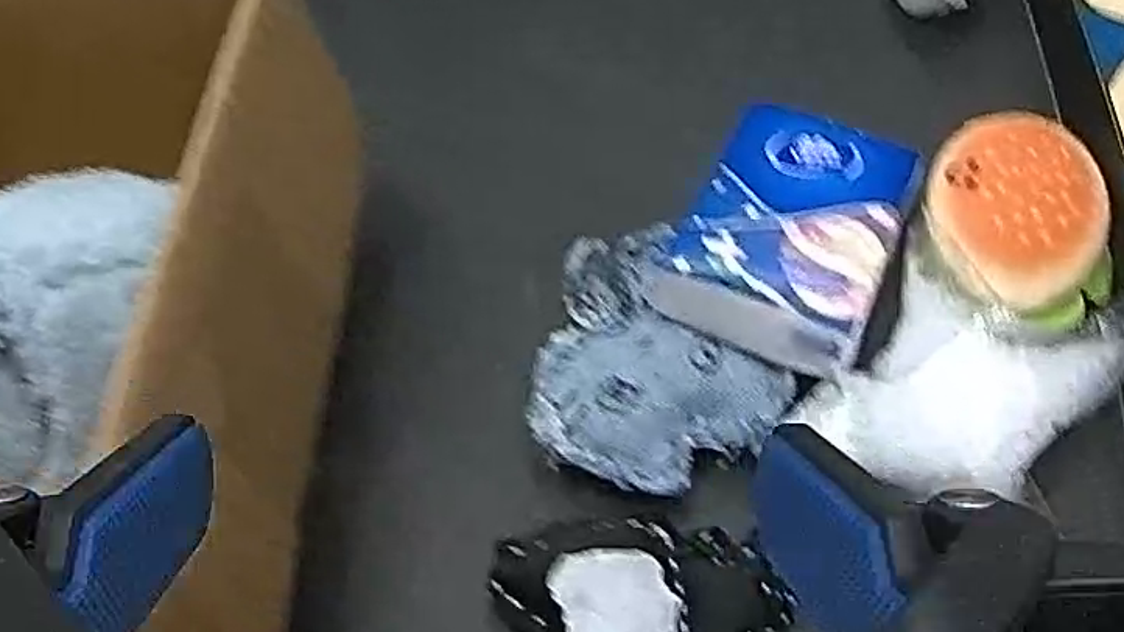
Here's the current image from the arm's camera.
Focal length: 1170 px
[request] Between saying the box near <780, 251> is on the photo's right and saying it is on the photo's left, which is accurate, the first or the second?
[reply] The first.
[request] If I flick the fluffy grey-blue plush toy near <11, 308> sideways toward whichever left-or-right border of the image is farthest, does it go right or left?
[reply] Right.
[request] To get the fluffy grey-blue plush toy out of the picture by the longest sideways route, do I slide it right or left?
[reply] Right.
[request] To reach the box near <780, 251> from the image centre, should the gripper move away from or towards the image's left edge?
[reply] Away from.
